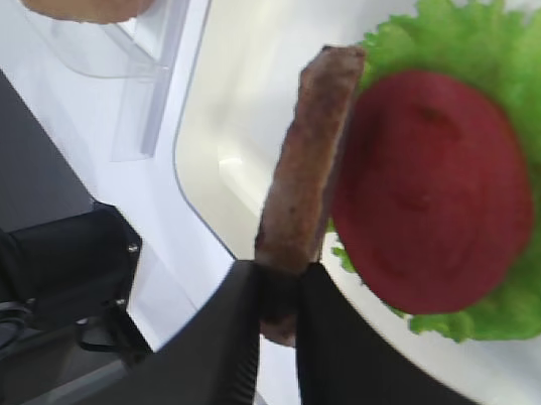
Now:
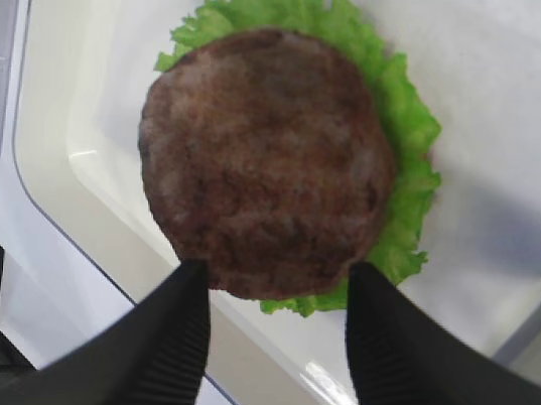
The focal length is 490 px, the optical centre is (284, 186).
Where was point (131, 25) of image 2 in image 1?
[296, 40]
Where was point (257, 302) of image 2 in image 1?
[404, 320]
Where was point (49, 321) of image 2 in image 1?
[177, 312]
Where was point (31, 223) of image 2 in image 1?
[174, 219]
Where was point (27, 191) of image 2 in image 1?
[182, 190]
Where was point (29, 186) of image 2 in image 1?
[184, 185]
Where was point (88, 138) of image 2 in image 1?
[239, 144]
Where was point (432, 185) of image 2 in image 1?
out of view
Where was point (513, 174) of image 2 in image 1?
out of view
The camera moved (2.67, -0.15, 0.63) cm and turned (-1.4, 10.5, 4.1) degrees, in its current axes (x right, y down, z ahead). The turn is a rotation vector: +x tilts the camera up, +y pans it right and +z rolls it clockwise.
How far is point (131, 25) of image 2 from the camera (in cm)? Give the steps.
In image 1: (296, 40)
Lens distortion: small
Without the rotation = (296, 40) rotated by (1.4, -10.5, -4.1) degrees = (194, 27)
Shift in x = 194 − 131 = 63 px
Pixels from centre = 194 − 284 = -90 px
Depth = (focal length × move right − pixels from centre × move ahead) / shift = (490 × 2.67 − (-90) × 0.63) / 63 = (1308.3 − (-56.7)) / 63 = 1365 / 63 = 21.7 cm
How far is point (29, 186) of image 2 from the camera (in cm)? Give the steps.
In image 1: (184, 185)
Lens distortion: small
Without the rotation = (184, 185) rotated by (1.4, -10.5, -4.1) degrees = (85, 184)
Shift in x = 85 − 29 = 56 px
Pixels from centre = 85 − 284 = -199 px
Depth = (focal length × move right − pixels from centre × move ahead) / shift = (490 × 2.67 − (-199) × 0.63) / 56 = (1308.3 − (-125.37)) / 56 = 1433.67 / 56 = 25.6 cm
